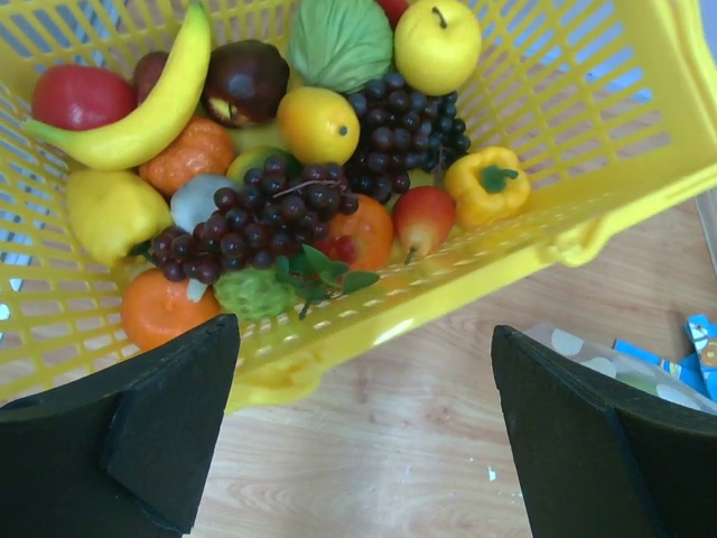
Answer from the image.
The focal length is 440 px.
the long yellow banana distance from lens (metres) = 0.326
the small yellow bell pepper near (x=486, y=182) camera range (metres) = 0.402
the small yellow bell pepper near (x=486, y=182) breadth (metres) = 0.068
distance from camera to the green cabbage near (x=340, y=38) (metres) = 0.370
